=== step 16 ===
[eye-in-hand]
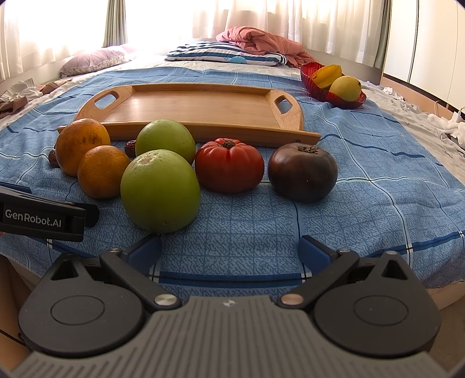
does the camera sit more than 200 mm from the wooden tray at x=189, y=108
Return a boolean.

true

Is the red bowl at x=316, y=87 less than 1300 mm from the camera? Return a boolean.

true

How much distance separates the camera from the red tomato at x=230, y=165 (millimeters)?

Somewhere near 177 mm.

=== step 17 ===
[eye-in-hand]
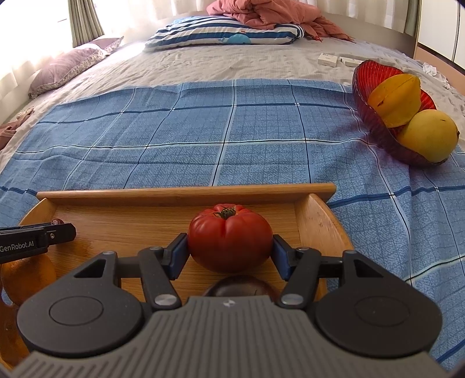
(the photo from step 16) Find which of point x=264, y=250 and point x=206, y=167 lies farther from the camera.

It would be point x=206, y=167.

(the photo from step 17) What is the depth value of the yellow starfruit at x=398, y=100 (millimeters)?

Somewhere near 242 mm.

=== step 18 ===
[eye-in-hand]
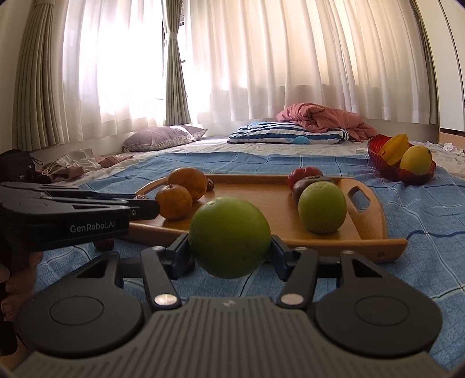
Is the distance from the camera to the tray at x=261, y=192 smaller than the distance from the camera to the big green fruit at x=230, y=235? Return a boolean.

false

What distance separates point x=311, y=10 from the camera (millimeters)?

Looks like 1275 mm.

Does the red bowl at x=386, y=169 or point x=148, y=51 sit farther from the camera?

That would be point x=148, y=51.

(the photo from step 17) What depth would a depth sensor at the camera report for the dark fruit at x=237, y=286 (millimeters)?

Its depth is about 120 mm.

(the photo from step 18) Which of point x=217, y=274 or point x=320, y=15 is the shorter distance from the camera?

I'd say point x=217, y=274.

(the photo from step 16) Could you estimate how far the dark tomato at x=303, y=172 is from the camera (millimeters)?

It's roughly 172 mm from the lens.

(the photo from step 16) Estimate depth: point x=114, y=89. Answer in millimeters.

It's 383 mm away.

